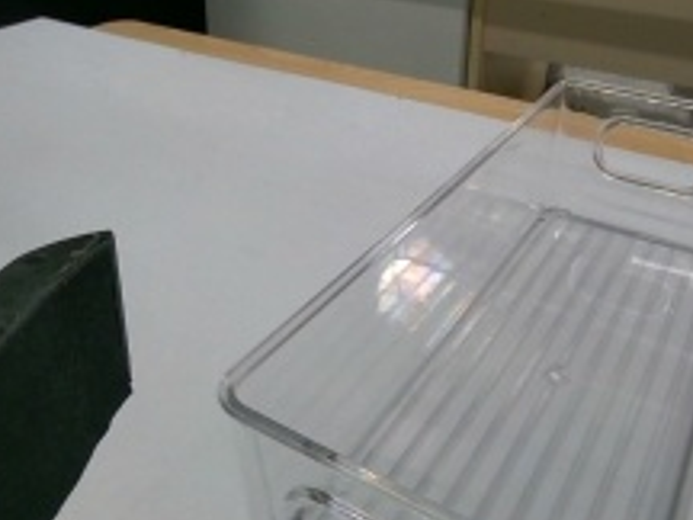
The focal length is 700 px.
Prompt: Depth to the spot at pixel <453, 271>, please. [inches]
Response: 10.7

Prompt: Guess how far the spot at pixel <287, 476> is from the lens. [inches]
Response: 6.3

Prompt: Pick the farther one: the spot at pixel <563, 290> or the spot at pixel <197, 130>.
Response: spot at pixel <197, 130>

